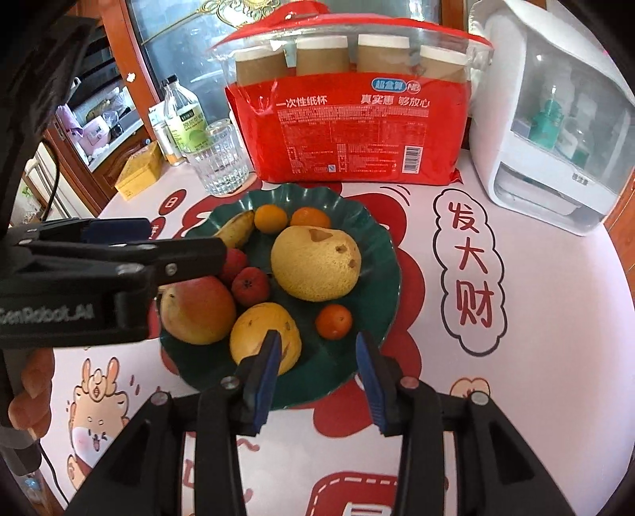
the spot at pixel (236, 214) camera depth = 27.2 cm
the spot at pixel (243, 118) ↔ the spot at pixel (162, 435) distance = 30.1 cm
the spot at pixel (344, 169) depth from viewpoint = 28.2 cm
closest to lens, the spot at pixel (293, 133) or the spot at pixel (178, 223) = the spot at pixel (293, 133)
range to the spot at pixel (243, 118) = 23.6 cm
